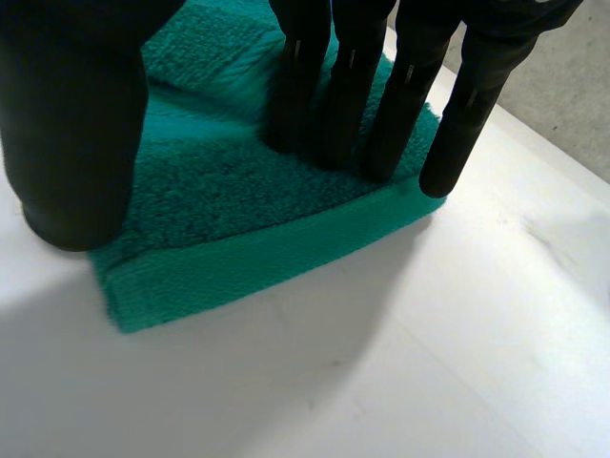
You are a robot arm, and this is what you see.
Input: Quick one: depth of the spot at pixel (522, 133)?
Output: Depth: 48.8 centimeters.
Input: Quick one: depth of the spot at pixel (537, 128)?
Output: Depth: 54.8 centimeters.
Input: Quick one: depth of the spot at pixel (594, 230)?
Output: Depth: 29.6 centimeters.
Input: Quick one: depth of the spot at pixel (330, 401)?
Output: Depth: 10.3 centimeters.
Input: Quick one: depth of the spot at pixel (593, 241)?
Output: Depth: 27.6 centimeters.
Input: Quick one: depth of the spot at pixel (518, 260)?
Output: Depth: 20.4 centimeters.
